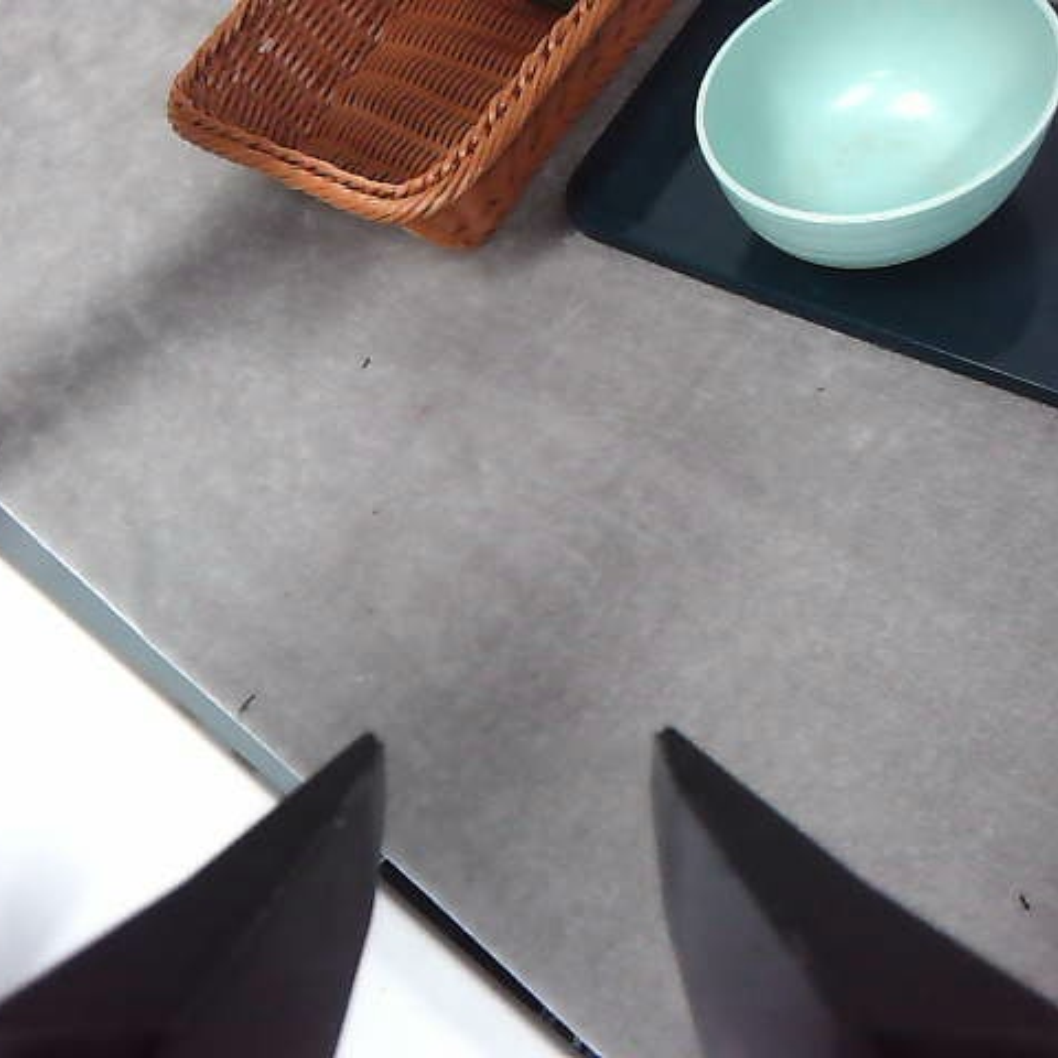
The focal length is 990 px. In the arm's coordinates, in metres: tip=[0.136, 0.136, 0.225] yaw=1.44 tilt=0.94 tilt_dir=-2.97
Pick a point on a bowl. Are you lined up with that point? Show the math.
Bowl: at (882, 122)
Going straight down, the gripper lands at: (778, 953)
Gap right in the image ≈ 0.079 m
Gap up in the image ≈ 0.297 m
Image right, in the arm's axes = (cos(yaw), sin(yaw)) = (cos(1.44), sin(1.44)) = (0.130, 0.991)
Image up, in the arm's axes = (-sin(yaw), cos(yaw)) = (-0.991, 0.130)
Move = gap right · image right + gap up · image up = 0.079 · (0.130, 0.991) + 0.297 · (-0.991, 0.130) = (-0.284, 0.117) m
New position = tip + move = (0.136, 0.136) + (-0.284, 0.117) = (-0.148, 0.253) m
Distance to move = √((-0.284)² + 0.117²) = 0.307 m
Lined up (within 0.02 m)? 0.307 ≥ 0.02, so no
